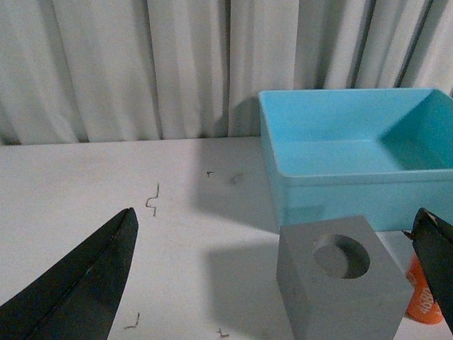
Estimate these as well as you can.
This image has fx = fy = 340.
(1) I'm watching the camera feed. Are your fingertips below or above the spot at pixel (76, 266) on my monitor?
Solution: Above.
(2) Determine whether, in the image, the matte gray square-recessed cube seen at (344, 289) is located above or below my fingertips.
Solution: Below.
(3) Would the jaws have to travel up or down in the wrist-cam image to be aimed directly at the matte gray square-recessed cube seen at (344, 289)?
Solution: Down.
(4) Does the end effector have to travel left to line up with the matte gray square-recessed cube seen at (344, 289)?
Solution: No.
